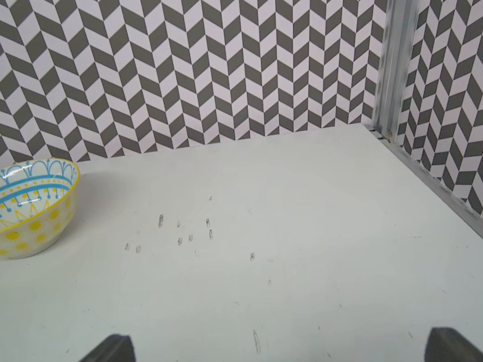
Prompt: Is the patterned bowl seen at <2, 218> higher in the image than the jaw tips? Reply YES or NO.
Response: YES.

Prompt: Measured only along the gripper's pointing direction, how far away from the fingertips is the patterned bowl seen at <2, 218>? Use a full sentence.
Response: Ignoring sideways offset, the patterned bowl seen at <2, 218> is ahead of the fingertips along the gripper's pointing direction by 20.0 cm.

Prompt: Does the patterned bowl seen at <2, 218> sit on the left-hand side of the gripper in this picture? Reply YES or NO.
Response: YES

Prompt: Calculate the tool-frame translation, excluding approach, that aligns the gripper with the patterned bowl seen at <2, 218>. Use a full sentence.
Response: In the end effector's frame, pointing the fingers straight at the patterned bowl seen at <2, 218> calls for a shift of 27.2 cm to the left and 10.2 cm down.

